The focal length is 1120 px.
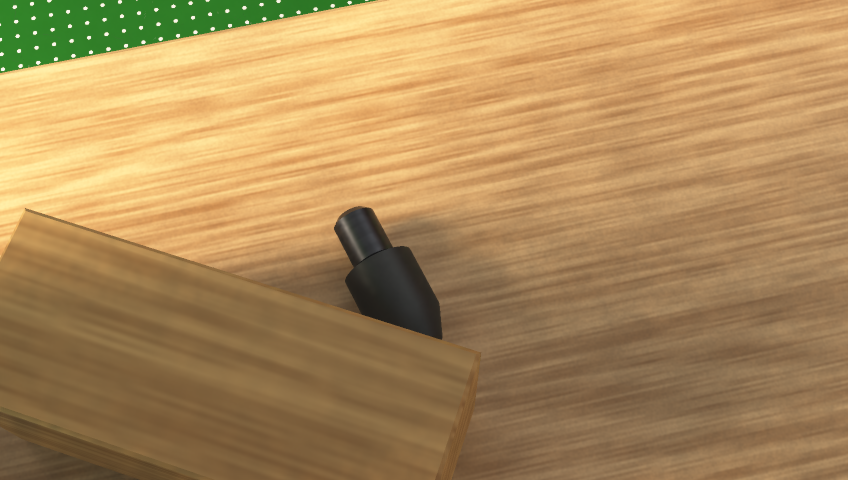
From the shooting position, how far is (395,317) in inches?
9.35

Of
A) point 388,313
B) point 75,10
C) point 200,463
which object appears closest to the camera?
point 200,463

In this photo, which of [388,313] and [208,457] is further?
[388,313]

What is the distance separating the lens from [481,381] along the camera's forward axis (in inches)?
9.78

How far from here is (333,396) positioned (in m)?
0.20

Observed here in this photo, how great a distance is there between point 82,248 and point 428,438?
74 mm

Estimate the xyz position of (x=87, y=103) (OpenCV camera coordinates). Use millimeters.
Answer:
(-82, -33, 275)

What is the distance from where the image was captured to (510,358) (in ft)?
0.82

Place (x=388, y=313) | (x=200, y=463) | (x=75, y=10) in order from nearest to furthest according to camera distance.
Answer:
1. (x=200, y=463)
2. (x=388, y=313)
3. (x=75, y=10)

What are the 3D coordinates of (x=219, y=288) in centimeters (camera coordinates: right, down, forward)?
(-3.8, 0.9, 20.7)

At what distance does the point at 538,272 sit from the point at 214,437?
0.09 m

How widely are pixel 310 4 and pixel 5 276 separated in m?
0.97

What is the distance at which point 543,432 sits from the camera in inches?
9.61

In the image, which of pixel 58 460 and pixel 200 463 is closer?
pixel 200 463

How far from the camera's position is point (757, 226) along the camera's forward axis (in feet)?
0.86

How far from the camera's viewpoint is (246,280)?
20.8 cm

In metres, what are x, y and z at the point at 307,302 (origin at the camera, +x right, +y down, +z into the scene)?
(-0.021, 0.011, 0.206)

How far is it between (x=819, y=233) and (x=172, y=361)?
0.15m

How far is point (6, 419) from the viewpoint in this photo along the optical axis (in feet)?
0.69

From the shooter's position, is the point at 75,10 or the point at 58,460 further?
the point at 75,10

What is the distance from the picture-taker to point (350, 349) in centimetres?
20.3

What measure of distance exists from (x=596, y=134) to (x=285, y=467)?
119mm

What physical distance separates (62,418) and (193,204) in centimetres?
7.8
